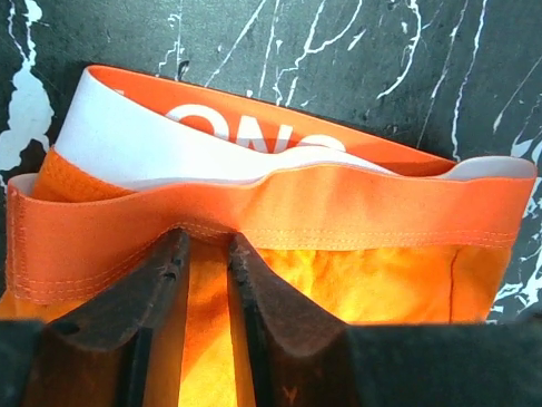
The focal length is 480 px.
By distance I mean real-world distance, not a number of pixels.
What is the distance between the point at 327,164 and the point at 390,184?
0.02 metres

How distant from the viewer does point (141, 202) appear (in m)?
0.12

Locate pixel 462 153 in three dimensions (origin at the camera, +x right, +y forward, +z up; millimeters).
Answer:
(68, 182, 18)

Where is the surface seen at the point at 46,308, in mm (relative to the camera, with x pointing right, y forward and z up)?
(-59, 122, -28)

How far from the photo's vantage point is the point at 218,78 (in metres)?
0.13

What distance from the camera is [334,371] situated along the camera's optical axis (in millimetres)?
40

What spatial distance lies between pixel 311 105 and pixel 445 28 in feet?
0.16

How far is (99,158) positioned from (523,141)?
0.16 metres

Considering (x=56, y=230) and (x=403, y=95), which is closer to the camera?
(x=56, y=230)

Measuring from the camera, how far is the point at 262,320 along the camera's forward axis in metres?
0.08

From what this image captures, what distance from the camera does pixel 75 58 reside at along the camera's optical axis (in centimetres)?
11.3

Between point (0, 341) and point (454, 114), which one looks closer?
point (0, 341)

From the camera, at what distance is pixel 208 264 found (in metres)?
0.14

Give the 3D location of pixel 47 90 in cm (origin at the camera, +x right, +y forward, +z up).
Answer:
(-5.6, 11.4, 2.8)

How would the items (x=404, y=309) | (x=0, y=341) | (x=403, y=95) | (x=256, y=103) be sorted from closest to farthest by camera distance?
1. (x=0, y=341)
2. (x=256, y=103)
3. (x=403, y=95)
4. (x=404, y=309)

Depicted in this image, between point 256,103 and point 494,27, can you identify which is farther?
point 494,27

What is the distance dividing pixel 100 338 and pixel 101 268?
0.196 ft

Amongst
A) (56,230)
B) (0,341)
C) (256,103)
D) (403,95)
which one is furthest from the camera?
(403,95)

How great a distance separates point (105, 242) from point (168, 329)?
3.1 cm

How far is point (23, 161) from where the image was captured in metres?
0.12

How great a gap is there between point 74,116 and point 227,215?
0.163 feet

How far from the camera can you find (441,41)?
0.15 metres

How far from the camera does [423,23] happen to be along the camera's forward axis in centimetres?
15.0
